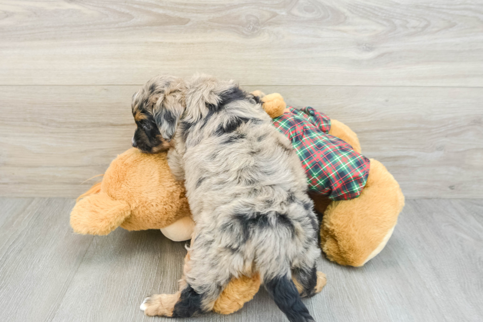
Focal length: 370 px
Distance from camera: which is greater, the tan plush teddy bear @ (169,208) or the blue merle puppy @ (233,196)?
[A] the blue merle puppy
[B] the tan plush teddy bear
[B] the tan plush teddy bear
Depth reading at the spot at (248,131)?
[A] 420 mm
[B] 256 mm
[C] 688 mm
[A] 420 mm
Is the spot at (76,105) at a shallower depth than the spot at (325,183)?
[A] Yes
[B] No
[B] No
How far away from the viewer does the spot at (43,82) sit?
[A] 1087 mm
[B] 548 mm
[B] 548 mm
